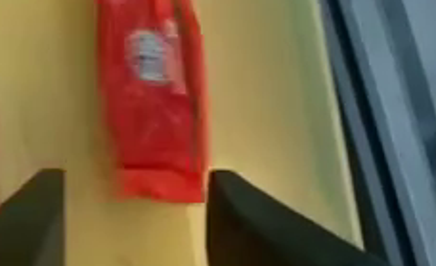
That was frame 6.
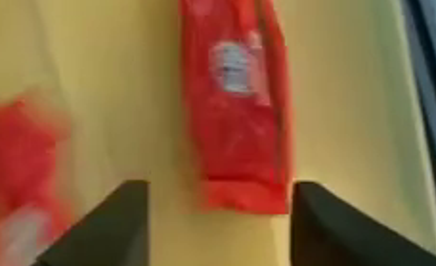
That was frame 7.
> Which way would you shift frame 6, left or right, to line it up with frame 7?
right
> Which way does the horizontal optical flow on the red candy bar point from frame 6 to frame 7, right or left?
right
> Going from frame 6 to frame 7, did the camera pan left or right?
left
